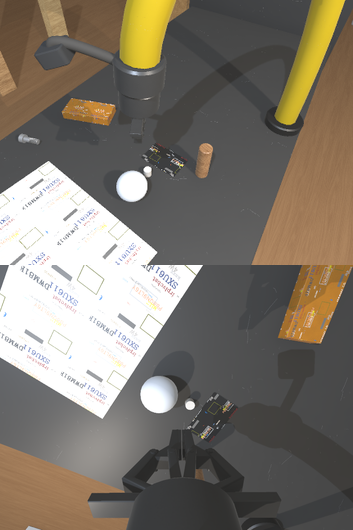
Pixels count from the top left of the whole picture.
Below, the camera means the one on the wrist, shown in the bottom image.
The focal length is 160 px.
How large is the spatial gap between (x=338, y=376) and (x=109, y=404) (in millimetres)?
389

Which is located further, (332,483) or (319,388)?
(332,483)

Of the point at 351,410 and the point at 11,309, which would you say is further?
the point at 351,410

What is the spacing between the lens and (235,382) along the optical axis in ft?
0.902

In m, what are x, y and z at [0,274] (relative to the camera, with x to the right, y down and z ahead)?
(-0.241, -0.167, 0.225)

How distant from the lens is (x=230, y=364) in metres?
0.266

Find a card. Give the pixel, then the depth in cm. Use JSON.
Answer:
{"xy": [212, 417], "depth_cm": 29.5}

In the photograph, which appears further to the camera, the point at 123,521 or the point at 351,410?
the point at 123,521

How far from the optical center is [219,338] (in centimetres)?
25.3

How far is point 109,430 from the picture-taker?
303mm

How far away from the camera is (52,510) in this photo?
1303mm

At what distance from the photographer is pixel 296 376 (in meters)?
0.272

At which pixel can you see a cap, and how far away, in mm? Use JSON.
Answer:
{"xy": [190, 404], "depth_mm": 270}

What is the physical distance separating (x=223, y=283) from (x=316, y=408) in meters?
0.262

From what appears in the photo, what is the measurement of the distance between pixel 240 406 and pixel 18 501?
6.016 ft

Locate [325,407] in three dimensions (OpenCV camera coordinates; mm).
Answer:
(264, 17, 290)

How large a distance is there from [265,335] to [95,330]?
25.8 centimetres

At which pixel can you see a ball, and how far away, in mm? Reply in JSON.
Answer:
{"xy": [158, 394], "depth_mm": 223}

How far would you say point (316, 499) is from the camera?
14.19 inches

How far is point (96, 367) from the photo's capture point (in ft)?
0.872

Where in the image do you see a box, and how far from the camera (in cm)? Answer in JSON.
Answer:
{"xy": [313, 302], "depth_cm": 21.8}
